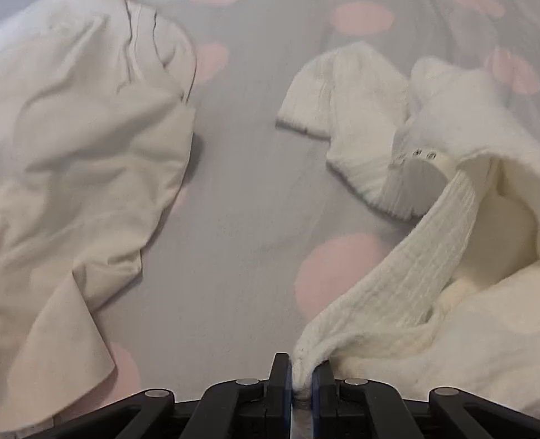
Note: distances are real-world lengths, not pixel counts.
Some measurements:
the spot at pixel [408, 285] ↔ the spot at pixel [170, 220] distance: 20.0 centimetres
the spot at pixel [408, 285] camera distance: 16.1 centimetres
more distant: the spot at pixel [399, 427] or the spot at pixel [409, 29]: the spot at pixel [409, 29]
the spot at pixel [170, 220] distance from lens: 31.0 centimetres
range the spot at pixel [409, 29] to the spot at pixel [399, 427]: 43.8 centimetres
the spot at pixel [295, 140] depth from viewpoint: 33.5 centimetres
distance from the spot at pixel [265, 15] to the spot at pixel [57, 14]: 25.7 centimetres
the spot at pixel [57, 14] distance to camera: 42.6 centimetres
